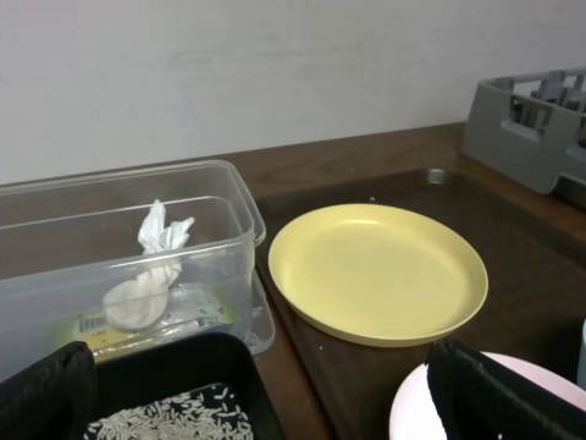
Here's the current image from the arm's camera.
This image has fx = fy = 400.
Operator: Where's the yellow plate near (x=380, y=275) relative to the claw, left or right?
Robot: right
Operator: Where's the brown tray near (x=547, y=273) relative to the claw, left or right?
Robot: right
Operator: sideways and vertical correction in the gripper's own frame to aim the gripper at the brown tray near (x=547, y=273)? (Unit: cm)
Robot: 26.0 cm right / 12.7 cm down
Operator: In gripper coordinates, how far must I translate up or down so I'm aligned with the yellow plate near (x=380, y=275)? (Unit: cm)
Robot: 13.0 cm down
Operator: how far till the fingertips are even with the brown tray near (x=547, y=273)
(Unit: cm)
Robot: 22.8 cm
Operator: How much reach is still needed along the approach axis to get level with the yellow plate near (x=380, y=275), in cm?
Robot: 22.9 cm
